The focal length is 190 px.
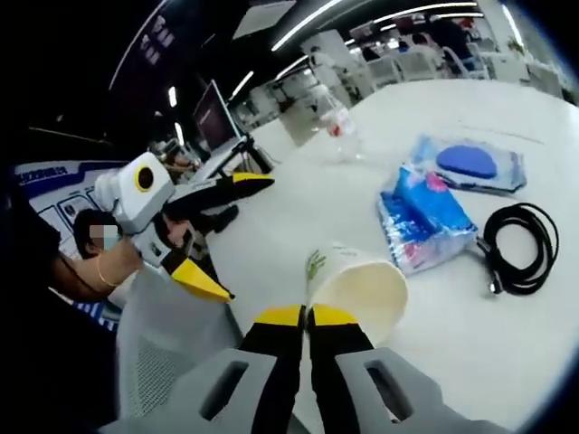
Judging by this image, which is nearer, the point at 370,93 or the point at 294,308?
the point at 294,308

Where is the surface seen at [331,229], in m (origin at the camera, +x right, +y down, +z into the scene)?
(0.046, 0.015, 0.289)

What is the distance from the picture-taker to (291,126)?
466.0 cm

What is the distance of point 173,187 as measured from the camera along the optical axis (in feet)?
0.618

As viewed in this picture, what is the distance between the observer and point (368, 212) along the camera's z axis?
27.0 cm

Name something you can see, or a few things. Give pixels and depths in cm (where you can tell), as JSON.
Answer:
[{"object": "paper cup", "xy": [355, 291], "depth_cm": 10.9}, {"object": "worktop", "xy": [507, 361]}]

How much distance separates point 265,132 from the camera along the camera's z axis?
188.5cm

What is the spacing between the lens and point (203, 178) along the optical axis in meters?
0.532

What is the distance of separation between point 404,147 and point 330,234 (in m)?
0.244

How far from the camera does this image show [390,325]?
11.0 centimetres

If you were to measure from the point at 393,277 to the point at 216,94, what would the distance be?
665 mm

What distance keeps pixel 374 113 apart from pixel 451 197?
1.648 feet

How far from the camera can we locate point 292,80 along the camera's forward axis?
4.299m

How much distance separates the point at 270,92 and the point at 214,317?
5.736 m

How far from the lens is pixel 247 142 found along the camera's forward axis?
1.904 ft

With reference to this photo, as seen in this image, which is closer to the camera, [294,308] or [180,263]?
[294,308]

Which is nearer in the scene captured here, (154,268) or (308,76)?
(154,268)

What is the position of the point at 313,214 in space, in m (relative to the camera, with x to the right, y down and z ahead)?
(0.021, -0.009, 0.339)
